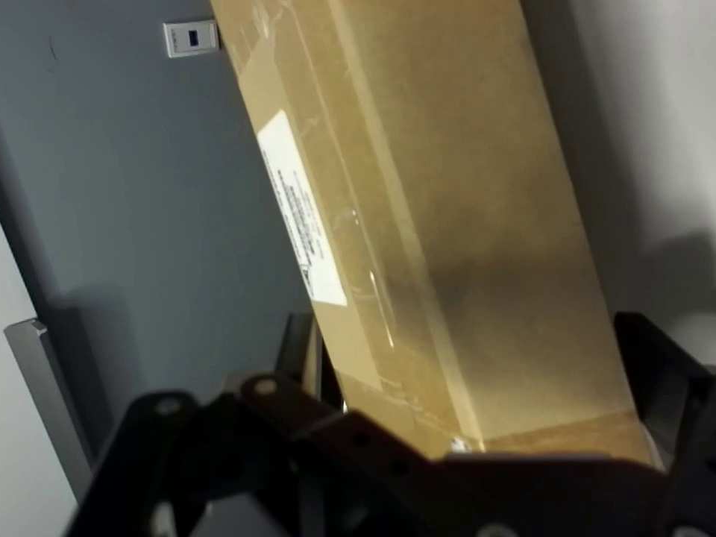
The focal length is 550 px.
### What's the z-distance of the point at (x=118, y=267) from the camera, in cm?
I'd estimate 134.5 centimetres.

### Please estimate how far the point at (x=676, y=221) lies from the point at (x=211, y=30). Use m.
Roughly 1.241 metres.

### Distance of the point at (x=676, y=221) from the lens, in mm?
I'd say 149 millimetres.

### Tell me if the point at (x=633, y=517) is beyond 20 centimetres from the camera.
no

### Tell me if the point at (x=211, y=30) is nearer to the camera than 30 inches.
no

